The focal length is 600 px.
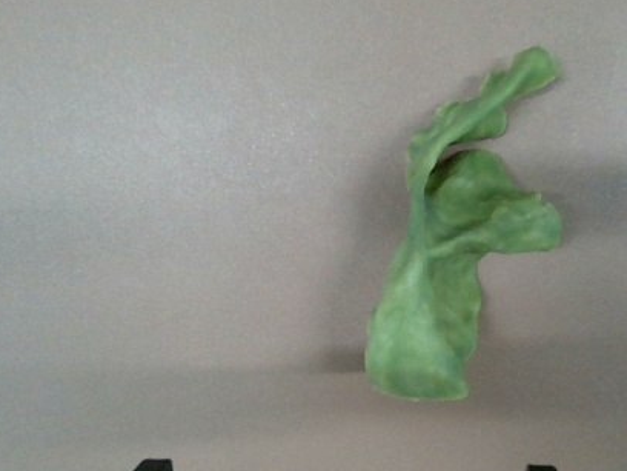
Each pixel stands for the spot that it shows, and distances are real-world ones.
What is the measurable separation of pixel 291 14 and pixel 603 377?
20.8 cm

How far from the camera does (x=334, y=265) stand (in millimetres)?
264

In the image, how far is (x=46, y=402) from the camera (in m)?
0.290

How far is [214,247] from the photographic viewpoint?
0.886ft

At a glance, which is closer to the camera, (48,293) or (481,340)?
(481,340)

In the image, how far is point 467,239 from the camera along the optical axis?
217 millimetres

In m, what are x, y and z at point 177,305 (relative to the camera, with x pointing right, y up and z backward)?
(-0.060, -0.032, -0.275)

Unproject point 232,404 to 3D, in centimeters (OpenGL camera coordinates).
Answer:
(-3.7, -7.8, -27.7)

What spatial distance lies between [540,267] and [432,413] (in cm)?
8.2

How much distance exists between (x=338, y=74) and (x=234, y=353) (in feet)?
0.430

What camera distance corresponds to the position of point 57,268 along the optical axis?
28.1 centimetres

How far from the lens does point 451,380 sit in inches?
8.53

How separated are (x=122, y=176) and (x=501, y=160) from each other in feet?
0.538

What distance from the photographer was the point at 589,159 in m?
0.243

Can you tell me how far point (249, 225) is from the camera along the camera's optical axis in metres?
0.267

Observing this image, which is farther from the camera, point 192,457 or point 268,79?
point 192,457

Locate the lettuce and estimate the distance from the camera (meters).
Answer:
[451,262], 0.232 meters
